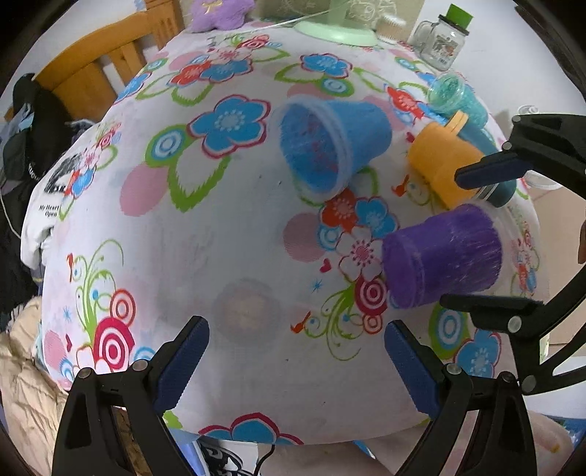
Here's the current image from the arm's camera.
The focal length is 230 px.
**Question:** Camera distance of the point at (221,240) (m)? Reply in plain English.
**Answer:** The point at (221,240) appears at a camera distance of 0.161 m.

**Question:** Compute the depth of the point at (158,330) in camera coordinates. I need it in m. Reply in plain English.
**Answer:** From where the picture was taken, the point at (158,330) is about 0.140 m away.

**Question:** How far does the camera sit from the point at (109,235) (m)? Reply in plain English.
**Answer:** The point at (109,235) appears at a camera distance of 0.153 m.

